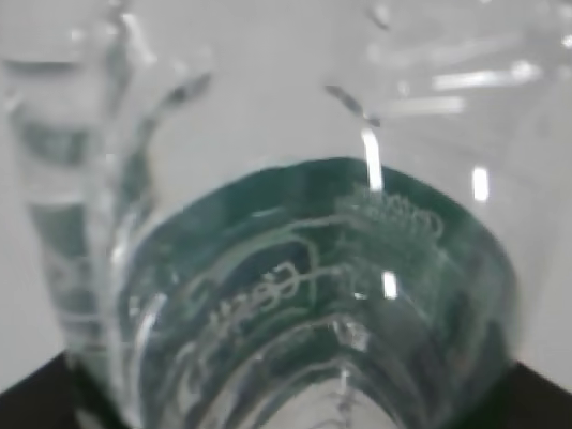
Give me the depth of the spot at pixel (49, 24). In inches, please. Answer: 11.8
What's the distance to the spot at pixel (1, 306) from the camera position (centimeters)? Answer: 32.7
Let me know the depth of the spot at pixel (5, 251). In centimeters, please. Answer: 32.0
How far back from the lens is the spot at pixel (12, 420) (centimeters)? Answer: 6.7
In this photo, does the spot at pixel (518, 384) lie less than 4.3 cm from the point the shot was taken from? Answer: Nope
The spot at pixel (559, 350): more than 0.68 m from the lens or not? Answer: Nope
